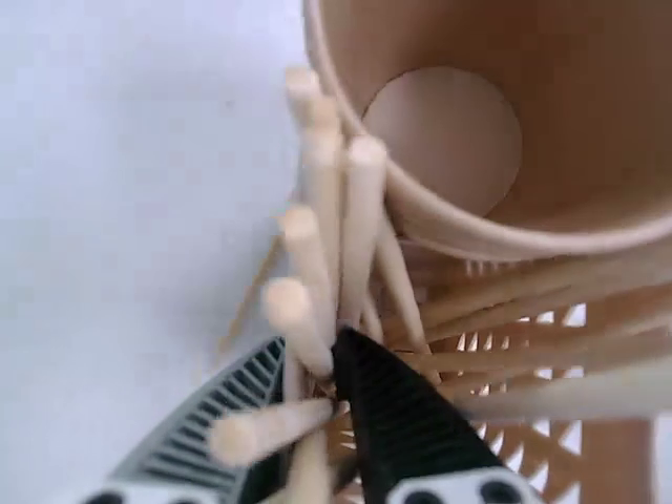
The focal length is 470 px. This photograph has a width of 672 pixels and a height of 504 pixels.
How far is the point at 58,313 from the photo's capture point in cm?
24.4

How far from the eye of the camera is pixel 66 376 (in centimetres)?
24.3

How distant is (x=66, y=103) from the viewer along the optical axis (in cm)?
24.3

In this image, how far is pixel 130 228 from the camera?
0.24 meters

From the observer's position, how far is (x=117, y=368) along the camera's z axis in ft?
0.79

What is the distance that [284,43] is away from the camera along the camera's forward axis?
0.24 metres

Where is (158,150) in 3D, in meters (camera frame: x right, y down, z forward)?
(-0.091, -0.053, 0.241)

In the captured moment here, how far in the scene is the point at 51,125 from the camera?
0.801ft

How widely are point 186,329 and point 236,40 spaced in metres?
0.15

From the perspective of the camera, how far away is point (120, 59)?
9.51 inches

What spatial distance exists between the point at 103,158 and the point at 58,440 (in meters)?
0.15

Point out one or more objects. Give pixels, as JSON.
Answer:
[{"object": "tan cup", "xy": [450, 138]}]

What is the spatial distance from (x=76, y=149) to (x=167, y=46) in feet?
0.23

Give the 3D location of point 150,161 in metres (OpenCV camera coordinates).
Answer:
(-0.095, -0.047, 0.241)

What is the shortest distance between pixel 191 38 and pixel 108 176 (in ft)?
0.27
